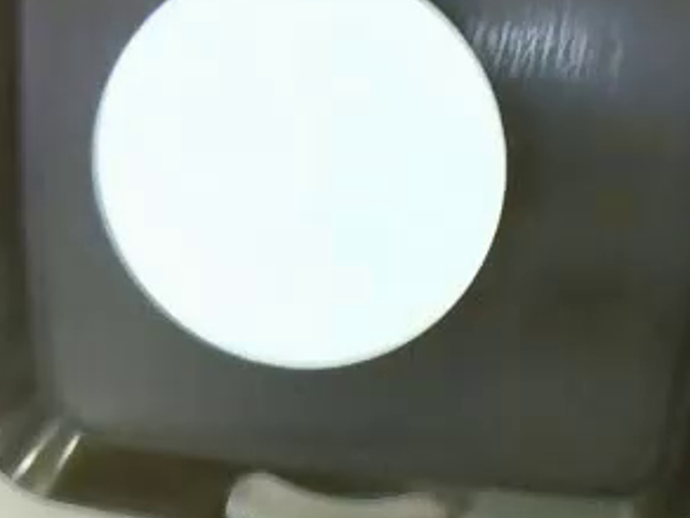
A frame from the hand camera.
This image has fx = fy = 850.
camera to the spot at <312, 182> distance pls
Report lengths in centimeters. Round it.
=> 23cm
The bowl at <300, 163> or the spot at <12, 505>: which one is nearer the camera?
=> the bowl at <300, 163>
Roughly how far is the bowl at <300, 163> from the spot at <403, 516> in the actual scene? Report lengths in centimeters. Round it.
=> 15cm
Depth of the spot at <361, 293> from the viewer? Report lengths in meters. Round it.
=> 0.23m
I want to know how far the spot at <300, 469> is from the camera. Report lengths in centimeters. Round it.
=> 32cm
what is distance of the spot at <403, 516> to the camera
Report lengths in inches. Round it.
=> 12in
